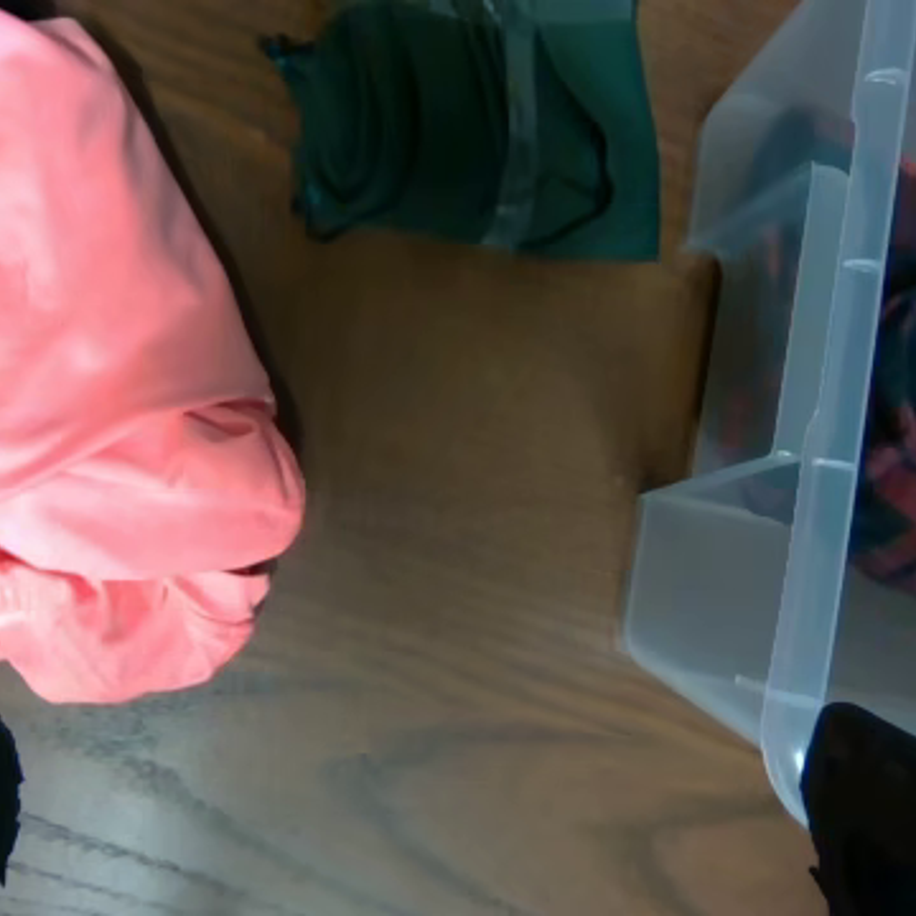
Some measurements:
Nearer to the end effector: the container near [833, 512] or the pink cloth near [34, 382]? Use a full sentence.
Between the pink cloth and the container, the closer to the fingers is the container.
